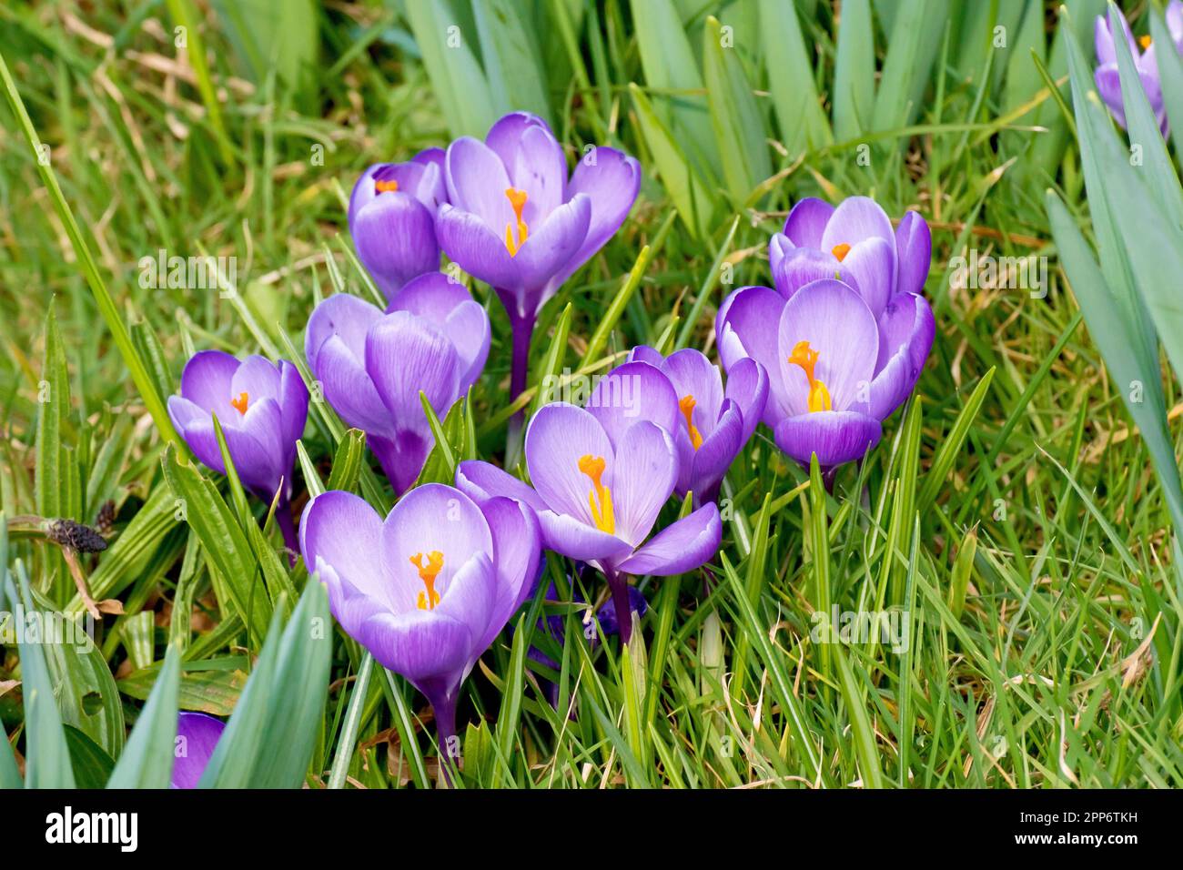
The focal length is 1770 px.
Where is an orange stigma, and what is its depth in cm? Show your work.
Pixel: (807, 367)
Edge pixels: (799, 341), (824, 409)
Size in pixels = √((824 - 799)² + (409 - 341)²) = 72 px
Actual size ≈ 1.8 cm
Depth = focal length · actual size / size in pixels = 1770 · 1.8 / 72 = 44.2 cm
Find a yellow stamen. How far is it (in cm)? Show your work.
Pixel: (600, 494)
Edge pixels: (588, 455), (610, 534)
Size in pixels = √((610 - 588)² + (534 - 455)²) = 82 px
Actual size ≈ 1.9 cm
Depth = focal length · actual size / size in pixels = 1770 · 1.9 / 82 = 41.0 cm
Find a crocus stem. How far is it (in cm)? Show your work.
Pixel: (519, 374)
Edge pixels: (512, 456), (523, 314)
Size in pixels = √((523 - 512)² + (456 - 314)²) = 142 px
Actual size ≈ 3.9 cm
Depth = focal length · actual size / size in pixels = 1770 · 3.9 / 142 = 48.6 cm
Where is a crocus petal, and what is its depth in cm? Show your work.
Pixel: (511, 559)
Edge pixels: (488, 648), (516, 502)
Size in pixels = √((516 - 488)² + (648 - 502)²) = 149 px
Actual size ≈ 3.4 cm
Depth = focal length · actual size / size in pixels = 1770 · 3.4 / 149 = 40.4 cm
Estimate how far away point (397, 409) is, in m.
0.44
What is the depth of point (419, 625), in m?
0.39
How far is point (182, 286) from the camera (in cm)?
61.9
